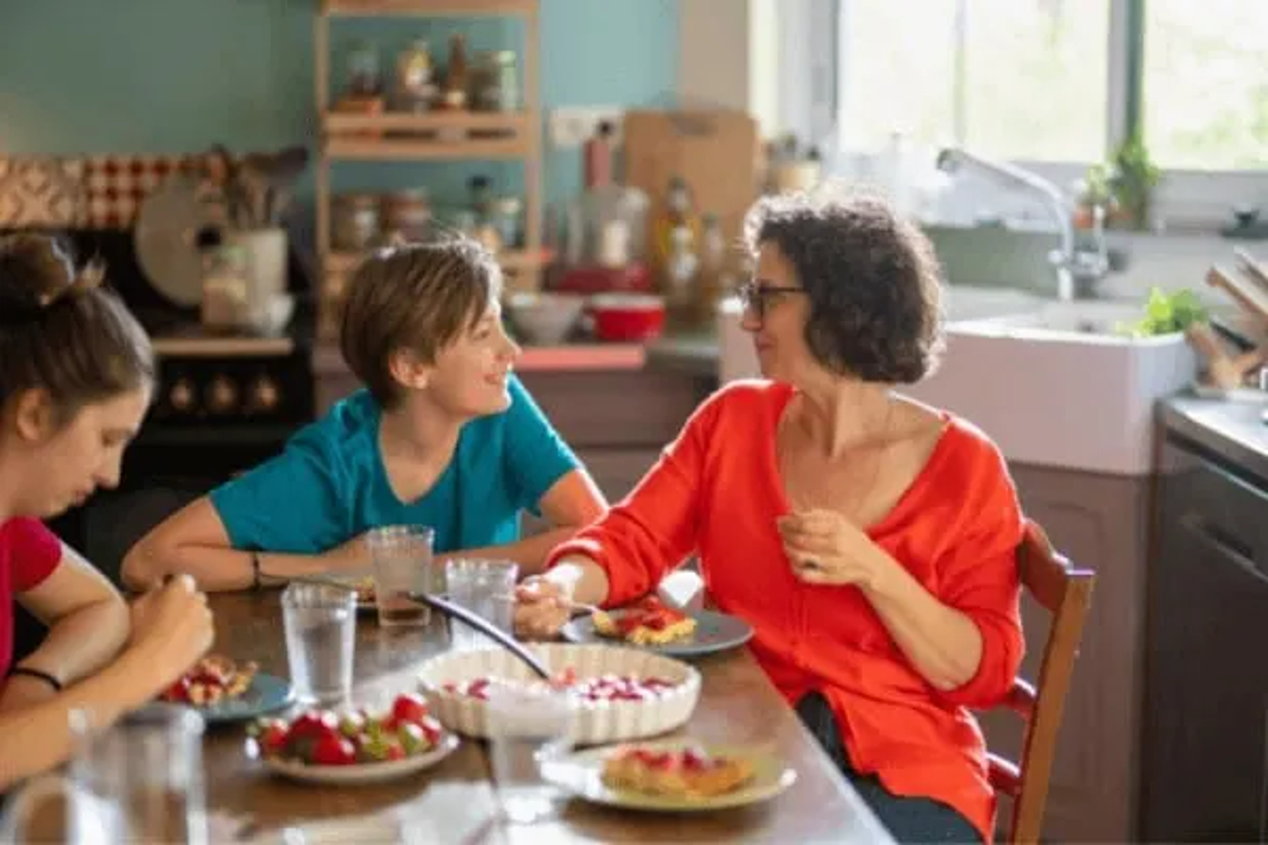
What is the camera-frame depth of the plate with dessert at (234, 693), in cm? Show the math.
Edge pixels: (159, 698), (292, 696)
Physical span across the view ≈ 12.8 cm
Span in pixels = sqrt((292 - 159)^2 + (698 - 696)^2) = 133 px
Focal length ≈ 2250 px
Distance = focal length * physical span / span in pixels = 2250 * 12.8 / 133 = 216.5 cm
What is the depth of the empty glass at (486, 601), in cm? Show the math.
Edge pixels: (477, 558), (477, 647)
Physical span across the view ≈ 9.4 cm
Span in pixels = 647 - 558 = 89 px
Distance = focal length * physical span / span in pixels = 2250 * 9.4 / 89 = 237.6 cm
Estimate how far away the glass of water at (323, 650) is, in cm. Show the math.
Edge pixels: (317, 582), (317, 703)
Physical span across the view ≈ 11.8 cm
Span in pixels = 703 - 582 = 121 px
Distance = focal length * physical span / span in pixels = 2250 * 11.8 / 121 = 219.4 cm
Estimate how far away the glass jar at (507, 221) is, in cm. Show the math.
Edge pixels: (505, 195), (505, 248)
Physical span across the view ≈ 10.7 cm
Span in pixels = 248 - 195 = 53 px
Distance = focal length * physical span / span in pixels = 2250 * 10.7 / 53 = 454.2 cm
